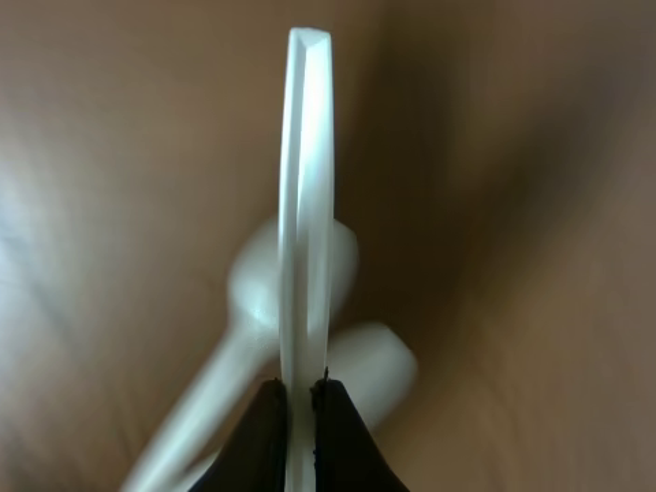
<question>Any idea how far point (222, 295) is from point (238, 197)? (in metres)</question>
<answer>My estimate is 0.044 m.</answer>
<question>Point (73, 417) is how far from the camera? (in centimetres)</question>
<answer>Estimated at 18.1 cm.</answer>
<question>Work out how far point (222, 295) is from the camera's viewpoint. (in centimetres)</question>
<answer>Around 19.4 cm.</answer>
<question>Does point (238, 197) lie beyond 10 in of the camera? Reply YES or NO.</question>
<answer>NO</answer>
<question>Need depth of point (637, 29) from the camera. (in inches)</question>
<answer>Around 9.9 in.</answer>
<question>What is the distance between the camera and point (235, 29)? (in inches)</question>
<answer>It's about 6.9 in away.</answer>
